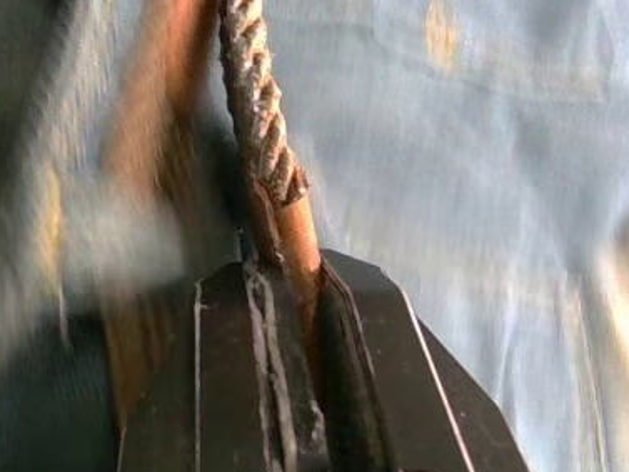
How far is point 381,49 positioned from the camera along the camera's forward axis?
0.624 feet

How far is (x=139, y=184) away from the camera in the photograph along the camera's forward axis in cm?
9.5

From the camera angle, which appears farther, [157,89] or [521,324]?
[521,324]

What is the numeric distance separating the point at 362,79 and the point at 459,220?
2.07 inches

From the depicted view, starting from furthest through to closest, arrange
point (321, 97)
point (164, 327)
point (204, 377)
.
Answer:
point (321, 97) > point (164, 327) > point (204, 377)

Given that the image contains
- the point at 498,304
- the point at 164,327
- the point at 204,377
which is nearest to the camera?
the point at 204,377

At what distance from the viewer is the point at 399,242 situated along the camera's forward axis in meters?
0.177

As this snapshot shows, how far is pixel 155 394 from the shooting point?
0.210 ft

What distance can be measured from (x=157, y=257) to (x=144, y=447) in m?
0.038

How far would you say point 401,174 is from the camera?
0.606ft

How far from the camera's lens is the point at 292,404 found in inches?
2.65

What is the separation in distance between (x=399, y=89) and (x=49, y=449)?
143 mm

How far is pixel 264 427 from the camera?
6.2cm

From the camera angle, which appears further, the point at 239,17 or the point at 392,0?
the point at 392,0

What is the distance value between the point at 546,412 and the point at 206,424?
0.184 metres

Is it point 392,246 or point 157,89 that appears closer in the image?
point 157,89

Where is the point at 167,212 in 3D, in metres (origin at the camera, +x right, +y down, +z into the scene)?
(-0.022, -0.003, 0.095)

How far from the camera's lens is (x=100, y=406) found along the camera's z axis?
8.8 centimetres

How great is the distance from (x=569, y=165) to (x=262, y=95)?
200mm

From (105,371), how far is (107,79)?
0.045 metres

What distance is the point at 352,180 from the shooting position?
0.555ft

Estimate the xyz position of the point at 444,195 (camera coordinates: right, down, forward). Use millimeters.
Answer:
(37, -12, 199)

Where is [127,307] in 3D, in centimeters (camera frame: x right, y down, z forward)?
(-2.6, 1.0, 8.9)
